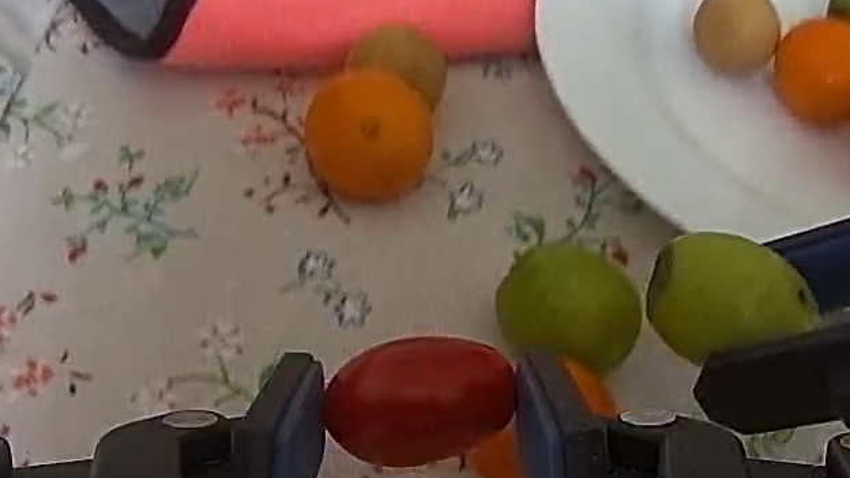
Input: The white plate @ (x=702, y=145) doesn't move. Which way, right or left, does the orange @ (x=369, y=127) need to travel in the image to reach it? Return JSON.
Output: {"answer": "right"}
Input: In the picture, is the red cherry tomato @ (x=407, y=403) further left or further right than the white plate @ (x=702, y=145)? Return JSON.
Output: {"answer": "left"}
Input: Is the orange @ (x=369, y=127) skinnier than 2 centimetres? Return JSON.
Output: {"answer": false}
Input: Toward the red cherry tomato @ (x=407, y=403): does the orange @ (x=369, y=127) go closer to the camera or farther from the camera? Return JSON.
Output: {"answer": "closer"}
